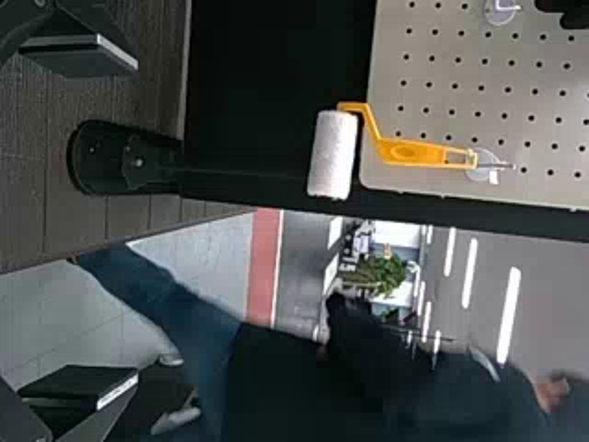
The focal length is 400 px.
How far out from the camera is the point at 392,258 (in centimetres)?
585.7

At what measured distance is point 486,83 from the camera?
41.1cm

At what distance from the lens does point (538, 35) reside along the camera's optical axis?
1.289 feet

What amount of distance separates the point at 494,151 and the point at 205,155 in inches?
14.96

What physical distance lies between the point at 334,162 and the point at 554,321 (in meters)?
3.553

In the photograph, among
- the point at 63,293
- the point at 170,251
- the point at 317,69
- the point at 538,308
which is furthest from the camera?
the point at 538,308

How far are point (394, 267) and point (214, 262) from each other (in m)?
3.858

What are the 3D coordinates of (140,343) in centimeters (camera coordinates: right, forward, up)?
(-72.1, 195.6, -58.0)

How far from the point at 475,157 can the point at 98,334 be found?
1.692m

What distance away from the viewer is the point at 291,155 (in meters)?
0.531

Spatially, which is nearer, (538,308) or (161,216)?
(161,216)

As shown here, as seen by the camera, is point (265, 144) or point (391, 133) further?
point (265, 144)

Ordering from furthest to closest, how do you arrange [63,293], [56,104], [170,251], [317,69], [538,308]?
1. [538,308]
2. [170,251]
3. [63,293]
4. [317,69]
5. [56,104]

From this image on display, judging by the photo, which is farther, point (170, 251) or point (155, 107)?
point (170, 251)

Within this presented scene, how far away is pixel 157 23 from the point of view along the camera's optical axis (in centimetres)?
50.3

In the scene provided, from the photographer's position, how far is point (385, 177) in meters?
0.444

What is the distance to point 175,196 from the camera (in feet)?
1.952

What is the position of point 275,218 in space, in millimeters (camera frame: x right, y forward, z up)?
(-160, 3506, 23)

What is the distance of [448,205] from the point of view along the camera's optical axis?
0.453m

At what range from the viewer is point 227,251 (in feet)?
9.282

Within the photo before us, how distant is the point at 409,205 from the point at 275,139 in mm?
198

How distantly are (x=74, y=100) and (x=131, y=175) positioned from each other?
0.333 ft

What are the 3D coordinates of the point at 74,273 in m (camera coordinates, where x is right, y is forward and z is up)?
(-0.779, 1.492, -0.188)
